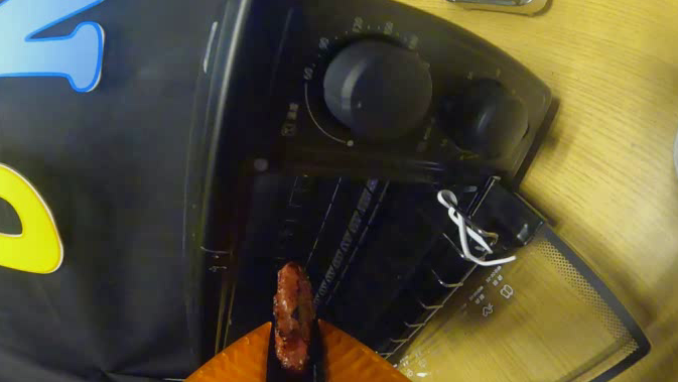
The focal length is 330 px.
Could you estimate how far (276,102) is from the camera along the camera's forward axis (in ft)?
0.323

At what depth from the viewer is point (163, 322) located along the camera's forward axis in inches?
22.35

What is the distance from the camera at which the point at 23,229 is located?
362mm

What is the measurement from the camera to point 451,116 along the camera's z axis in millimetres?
128

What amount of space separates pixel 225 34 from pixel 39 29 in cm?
46.3

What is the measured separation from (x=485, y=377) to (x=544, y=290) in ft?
0.328

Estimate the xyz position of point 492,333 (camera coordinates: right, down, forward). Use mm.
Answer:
(120, 119, 203)

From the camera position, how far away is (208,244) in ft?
0.406

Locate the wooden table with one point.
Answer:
(638, 105)

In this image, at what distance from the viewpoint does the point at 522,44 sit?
0.186 m

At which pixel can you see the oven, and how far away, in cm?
(347, 154), 12.3 cm

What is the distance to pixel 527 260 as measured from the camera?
18.6 cm

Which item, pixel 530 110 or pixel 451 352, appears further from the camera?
pixel 451 352

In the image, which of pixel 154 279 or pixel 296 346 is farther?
pixel 154 279

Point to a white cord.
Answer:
(468, 230)

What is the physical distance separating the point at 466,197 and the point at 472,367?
16.6 centimetres

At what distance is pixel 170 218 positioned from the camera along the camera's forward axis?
49.2 cm

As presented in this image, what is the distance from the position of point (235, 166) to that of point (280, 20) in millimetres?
58

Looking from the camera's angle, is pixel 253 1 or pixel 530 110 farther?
pixel 530 110

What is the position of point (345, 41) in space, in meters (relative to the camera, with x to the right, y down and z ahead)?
(0.004, -0.055, 0.095)
